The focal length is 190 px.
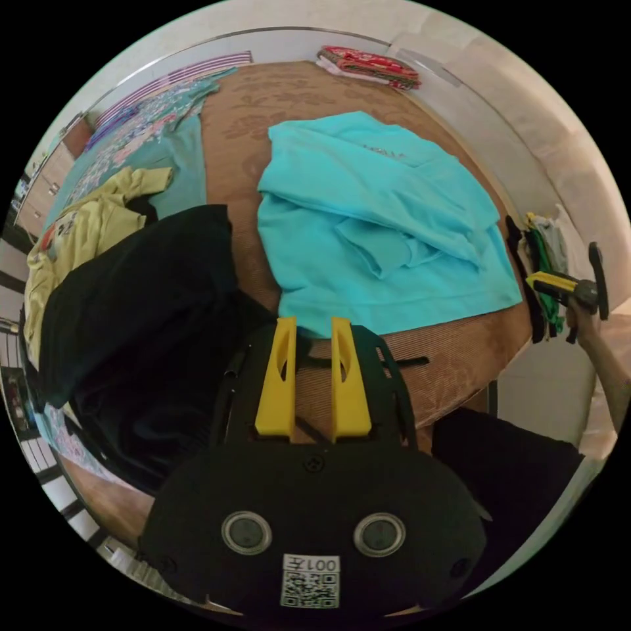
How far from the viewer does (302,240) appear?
0.237 m

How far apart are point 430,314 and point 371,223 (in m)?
0.166

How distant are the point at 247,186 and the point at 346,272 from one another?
0.747 feet

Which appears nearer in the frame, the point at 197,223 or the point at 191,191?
the point at 197,223

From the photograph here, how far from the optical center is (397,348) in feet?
0.785

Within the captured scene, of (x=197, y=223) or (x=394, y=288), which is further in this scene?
(x=394, y=288)

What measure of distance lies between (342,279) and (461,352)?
237 mm

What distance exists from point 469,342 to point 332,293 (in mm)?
262

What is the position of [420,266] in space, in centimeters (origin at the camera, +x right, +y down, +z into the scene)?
(16.4, -9.0, 26.5)

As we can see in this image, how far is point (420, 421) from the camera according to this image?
0.729ft

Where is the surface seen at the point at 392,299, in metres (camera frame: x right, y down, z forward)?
(0.104, -0.033, 0.248)

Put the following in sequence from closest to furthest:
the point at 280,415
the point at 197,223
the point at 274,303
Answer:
the point at 280,415 < the point at 197,223 < the point at 274,303

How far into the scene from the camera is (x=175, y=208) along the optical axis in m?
0.226

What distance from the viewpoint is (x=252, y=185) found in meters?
0.253

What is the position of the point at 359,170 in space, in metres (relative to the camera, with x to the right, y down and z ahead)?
(0.074, -0.272, 0.262)

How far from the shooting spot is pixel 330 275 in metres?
0.234

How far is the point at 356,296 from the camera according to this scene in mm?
239

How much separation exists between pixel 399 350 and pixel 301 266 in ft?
0.571

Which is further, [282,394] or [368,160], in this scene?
[368,160]

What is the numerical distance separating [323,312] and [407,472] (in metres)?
0.194

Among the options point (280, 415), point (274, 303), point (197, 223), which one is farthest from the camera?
point (274, 303)

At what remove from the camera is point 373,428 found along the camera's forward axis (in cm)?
6.3

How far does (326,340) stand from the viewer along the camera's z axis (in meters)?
0.219
